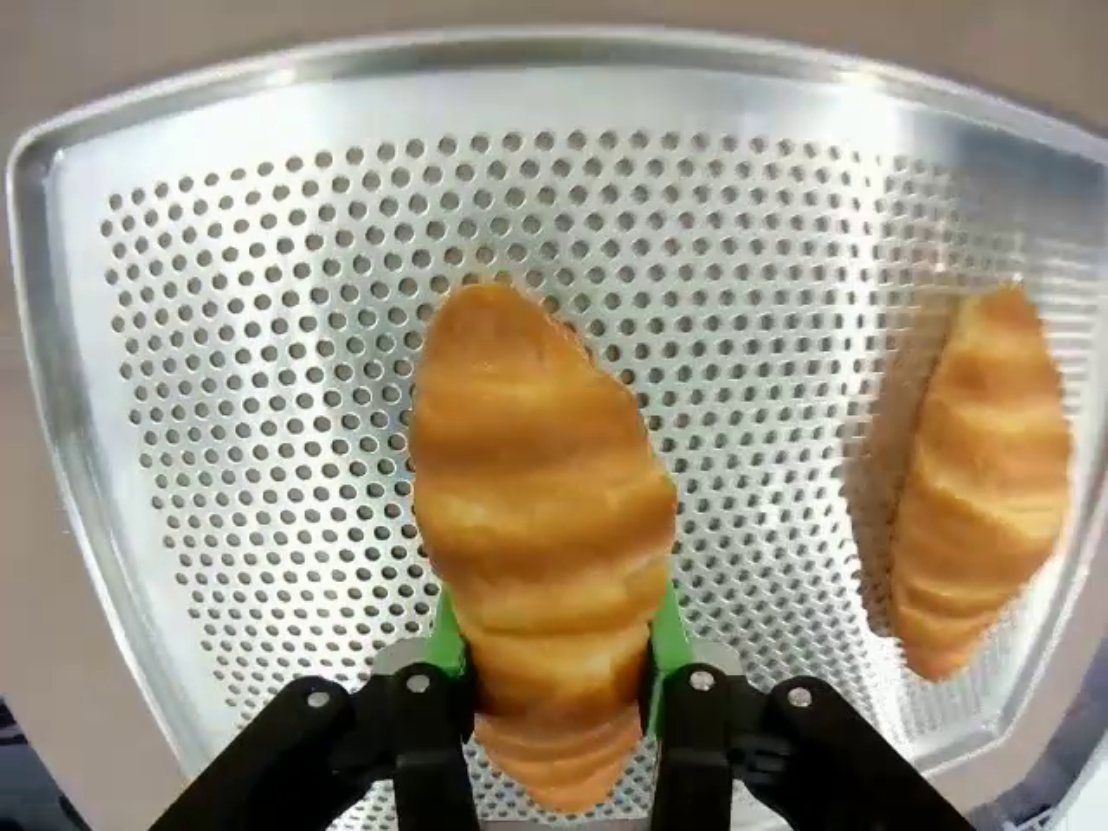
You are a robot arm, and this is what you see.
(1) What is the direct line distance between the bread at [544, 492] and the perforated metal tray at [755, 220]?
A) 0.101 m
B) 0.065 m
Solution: A
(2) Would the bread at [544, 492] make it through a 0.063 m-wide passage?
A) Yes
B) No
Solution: A
